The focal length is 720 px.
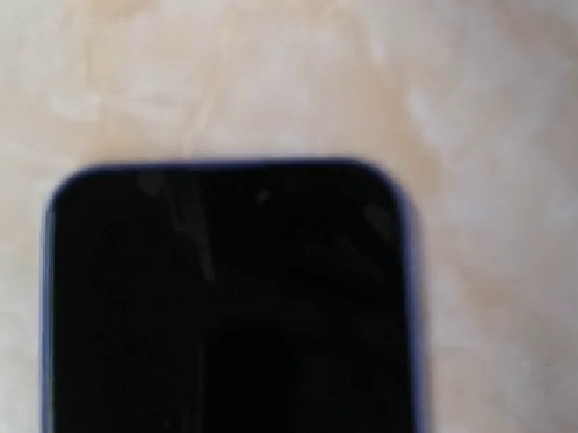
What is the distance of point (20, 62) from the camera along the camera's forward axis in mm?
152

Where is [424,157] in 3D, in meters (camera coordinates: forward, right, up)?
(0.153, 0.029, 0.013)

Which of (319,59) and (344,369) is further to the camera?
(319,59)

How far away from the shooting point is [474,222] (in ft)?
0.493

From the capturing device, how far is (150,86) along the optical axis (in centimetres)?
15.2

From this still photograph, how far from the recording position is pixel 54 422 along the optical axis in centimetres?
13.0

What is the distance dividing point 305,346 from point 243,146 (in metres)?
0.044

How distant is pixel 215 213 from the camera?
0.140 meters

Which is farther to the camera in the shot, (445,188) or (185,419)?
(445,188)

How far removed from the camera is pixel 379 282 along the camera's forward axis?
0.139 m

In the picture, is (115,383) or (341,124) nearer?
(115,383)

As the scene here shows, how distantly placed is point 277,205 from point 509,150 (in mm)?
55

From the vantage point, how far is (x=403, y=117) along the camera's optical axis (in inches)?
6.11

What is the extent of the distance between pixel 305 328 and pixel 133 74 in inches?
2.61

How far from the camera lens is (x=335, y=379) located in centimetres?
13.5

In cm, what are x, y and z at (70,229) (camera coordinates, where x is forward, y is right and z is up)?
(13.8, -4.3, -0.2)

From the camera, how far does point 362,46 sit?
15.9cm

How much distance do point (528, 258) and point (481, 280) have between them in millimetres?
12

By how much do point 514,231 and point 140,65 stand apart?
8.9cm

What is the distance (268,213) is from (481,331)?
0.050m

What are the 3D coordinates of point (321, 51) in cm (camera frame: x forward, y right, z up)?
(15.8, 0.7, 3.7)
